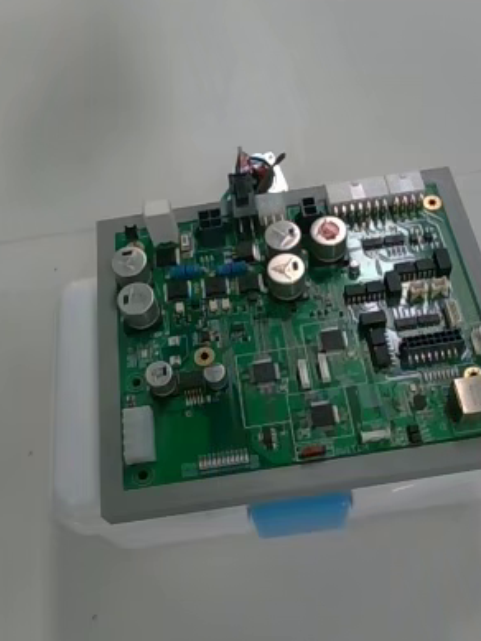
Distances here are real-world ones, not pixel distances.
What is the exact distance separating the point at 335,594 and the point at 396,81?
453mm

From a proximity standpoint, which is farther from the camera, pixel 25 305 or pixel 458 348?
pixel 25 305

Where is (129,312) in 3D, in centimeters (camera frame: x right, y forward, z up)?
(-5.1, 30.1, 0.4)

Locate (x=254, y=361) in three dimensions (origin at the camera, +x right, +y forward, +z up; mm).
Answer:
(7, 299, -19)

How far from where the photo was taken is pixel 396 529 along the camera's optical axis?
15.49 inches

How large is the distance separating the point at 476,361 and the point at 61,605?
28.4 centimetres

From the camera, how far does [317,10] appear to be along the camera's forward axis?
66.9 centimetres

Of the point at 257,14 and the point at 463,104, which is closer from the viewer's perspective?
the point at 463,104

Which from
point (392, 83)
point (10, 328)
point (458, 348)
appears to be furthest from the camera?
point (392, 83)

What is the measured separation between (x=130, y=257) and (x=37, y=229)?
26.5 cm

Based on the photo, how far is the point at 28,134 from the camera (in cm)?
61.3

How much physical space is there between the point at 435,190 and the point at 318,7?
0.418m

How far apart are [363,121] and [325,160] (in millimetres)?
58

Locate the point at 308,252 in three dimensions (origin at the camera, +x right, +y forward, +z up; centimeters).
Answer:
(3.4, 32.3, 3.3)

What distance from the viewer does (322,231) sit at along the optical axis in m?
0.312

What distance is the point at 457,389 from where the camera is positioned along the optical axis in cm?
27.0

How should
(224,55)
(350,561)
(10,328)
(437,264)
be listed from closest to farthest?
(437,264) < (350,561) < (10,328) < (224,55)

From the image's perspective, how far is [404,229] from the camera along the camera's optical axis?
1.071 feet

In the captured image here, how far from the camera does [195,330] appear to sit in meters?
0.311

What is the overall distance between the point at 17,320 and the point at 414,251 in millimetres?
318

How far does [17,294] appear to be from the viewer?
0.515 m

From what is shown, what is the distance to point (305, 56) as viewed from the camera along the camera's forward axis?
63.2cm
